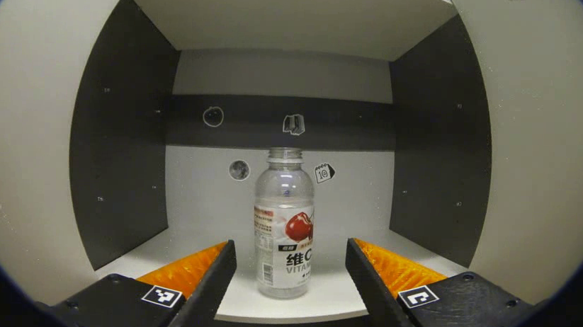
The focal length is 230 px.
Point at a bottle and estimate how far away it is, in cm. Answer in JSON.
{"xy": [284, 224], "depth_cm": 18.7}
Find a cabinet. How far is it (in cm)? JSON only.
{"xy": [294, 4], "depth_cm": 26.7}
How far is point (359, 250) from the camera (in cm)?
12.5
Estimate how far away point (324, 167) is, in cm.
42.2
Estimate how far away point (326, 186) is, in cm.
42.2
